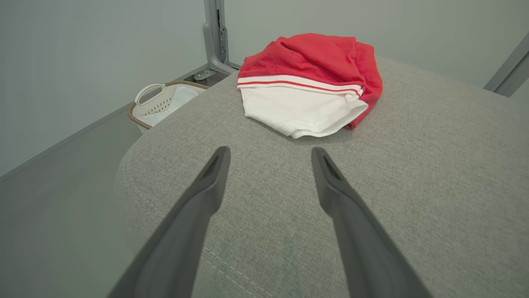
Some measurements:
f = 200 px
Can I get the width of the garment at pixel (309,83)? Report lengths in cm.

About 18.6 centimetres.

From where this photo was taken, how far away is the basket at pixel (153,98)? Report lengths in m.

About 0.645 metres.

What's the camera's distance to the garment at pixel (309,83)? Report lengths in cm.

About 26.1 centimetres.

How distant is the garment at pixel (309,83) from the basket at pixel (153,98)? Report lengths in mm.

About 572 millimetres.

